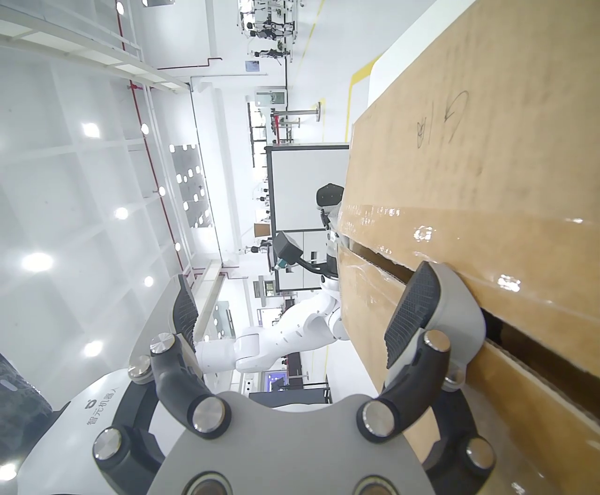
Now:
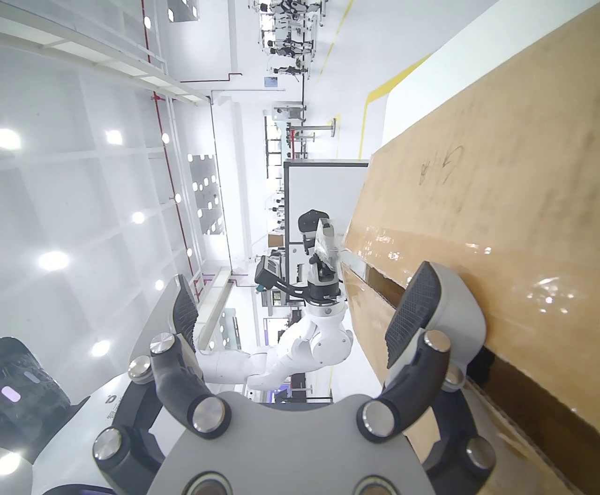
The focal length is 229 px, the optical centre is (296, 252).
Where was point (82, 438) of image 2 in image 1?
[66, 444]
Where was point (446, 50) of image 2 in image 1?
[431, 17]
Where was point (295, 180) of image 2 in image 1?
[278, 165]
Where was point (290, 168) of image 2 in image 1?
[273, 153]
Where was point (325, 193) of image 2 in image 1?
[311, 178]
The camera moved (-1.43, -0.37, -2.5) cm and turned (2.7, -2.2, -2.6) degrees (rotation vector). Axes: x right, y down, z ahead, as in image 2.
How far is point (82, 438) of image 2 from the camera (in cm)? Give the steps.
In image 1: (66, 444)
Lens distortion: too large to triangulate
Estimated depth ≈ 35.9 cm
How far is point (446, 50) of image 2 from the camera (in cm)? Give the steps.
In image 1: (431, 17)
Lens distortion: too large to triangulate
Estimated depth ≈ 36.2 cm
